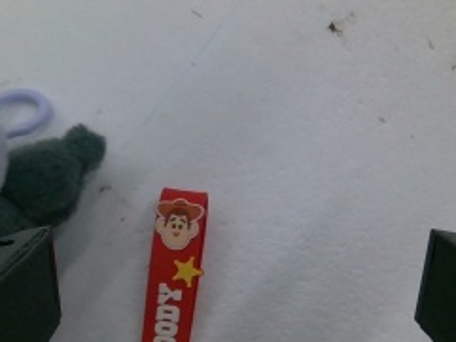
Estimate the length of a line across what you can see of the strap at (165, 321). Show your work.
Actual span ≈ 1.6 cm
Endpoints: (144, 318), (189, 326)
Apparent span = √((189 - 144)² + (326 - 318)²) = 46 px
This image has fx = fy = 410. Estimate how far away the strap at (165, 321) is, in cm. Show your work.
Depth = focal length · actual span / apparent span = 410 · 1.6 / 46 = 14.3 cm
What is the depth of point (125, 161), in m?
0.165
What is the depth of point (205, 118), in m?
0.166
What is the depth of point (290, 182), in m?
0.159
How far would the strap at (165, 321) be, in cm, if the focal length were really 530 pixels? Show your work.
Depth = focal length · actual span / apparent span = 530 · 1.6 / 46 = 18.4 cm
